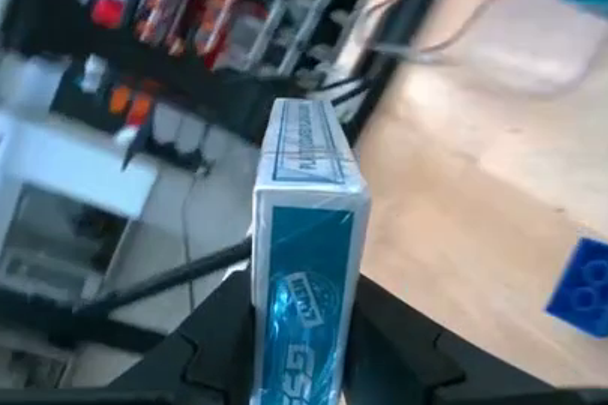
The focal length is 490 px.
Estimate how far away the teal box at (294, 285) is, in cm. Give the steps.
Real size ≈ 1.7 cm
Edges: (254, 285), (355, 287)
Apparent size = sqrt((355 - 254)^2 + (287 - 285)^2) = 101 px
Depth = focal length * real size / apparent size = 490 * 1.7 / 101 = 8.2 cm
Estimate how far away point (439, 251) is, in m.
0.40
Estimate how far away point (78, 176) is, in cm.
437.9
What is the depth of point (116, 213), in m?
4.54
